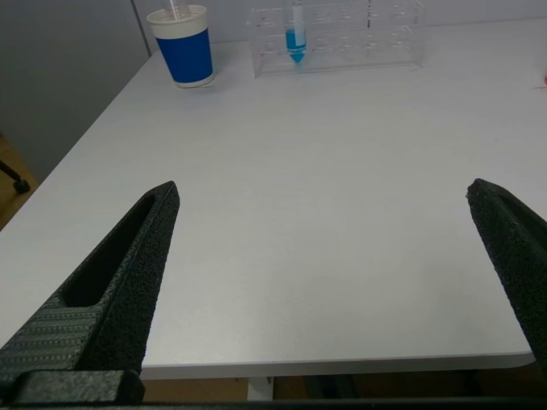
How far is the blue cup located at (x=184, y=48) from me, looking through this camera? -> About 49.1 centimeters.
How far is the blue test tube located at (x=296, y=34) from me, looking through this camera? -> About 50.7 centimeters.
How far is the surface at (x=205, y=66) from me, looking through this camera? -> About 51.9 centimeters.
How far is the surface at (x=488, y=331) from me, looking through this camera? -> About 20.8 centimeters.
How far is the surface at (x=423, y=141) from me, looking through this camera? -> About 35.9 centimeters.
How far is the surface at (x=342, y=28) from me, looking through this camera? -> About 64.7 centimeters.
